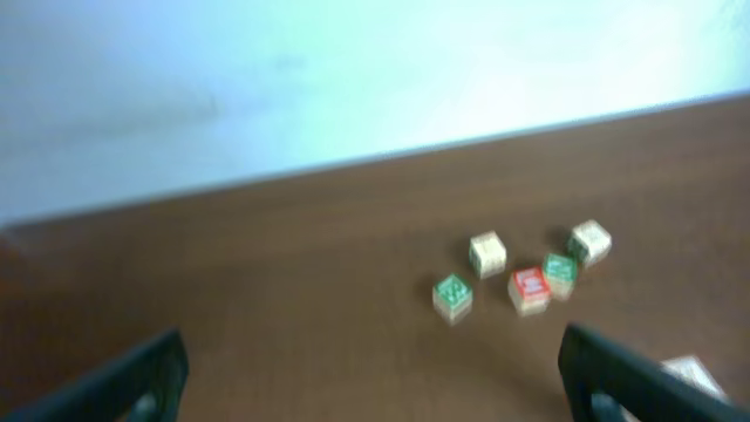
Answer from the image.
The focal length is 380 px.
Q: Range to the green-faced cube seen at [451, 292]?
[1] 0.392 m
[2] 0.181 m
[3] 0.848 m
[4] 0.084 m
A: 1
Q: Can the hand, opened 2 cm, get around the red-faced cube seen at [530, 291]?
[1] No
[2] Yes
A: 1
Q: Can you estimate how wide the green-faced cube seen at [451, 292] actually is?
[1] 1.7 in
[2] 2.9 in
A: 1
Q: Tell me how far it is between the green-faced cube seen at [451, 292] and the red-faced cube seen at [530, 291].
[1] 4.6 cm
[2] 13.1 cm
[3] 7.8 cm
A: 3
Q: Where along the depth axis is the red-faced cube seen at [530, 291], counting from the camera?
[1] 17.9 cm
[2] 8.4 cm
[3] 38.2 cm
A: 3
